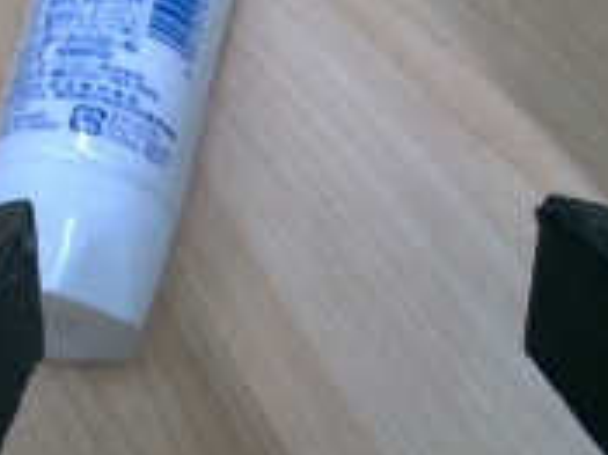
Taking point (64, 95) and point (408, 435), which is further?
point (408, 435)

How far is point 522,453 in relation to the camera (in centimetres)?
16.3

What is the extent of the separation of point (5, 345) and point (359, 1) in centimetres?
15.0

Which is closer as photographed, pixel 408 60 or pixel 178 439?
pixel 178 439

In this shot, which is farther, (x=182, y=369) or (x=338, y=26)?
(x=338, y=26)

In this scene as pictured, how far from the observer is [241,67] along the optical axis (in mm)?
189

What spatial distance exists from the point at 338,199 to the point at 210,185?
30mm

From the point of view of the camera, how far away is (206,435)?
15.4cm

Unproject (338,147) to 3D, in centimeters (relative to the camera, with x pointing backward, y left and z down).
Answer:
(-18.4, -0.8, -1.9)

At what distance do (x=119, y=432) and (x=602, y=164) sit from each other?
13.0 centimetres

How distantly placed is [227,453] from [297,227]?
0.171 feet

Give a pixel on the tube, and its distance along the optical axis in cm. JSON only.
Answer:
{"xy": [119, 71], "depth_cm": 14.2}

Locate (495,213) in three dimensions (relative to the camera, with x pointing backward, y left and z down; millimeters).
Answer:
(-184, -44, -3)

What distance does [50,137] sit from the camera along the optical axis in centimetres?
13.1

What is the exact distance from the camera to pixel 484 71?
199 millimetres

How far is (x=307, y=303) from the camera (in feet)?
0.552

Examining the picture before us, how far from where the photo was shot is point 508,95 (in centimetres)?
19.7

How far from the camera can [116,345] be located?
0.447ft
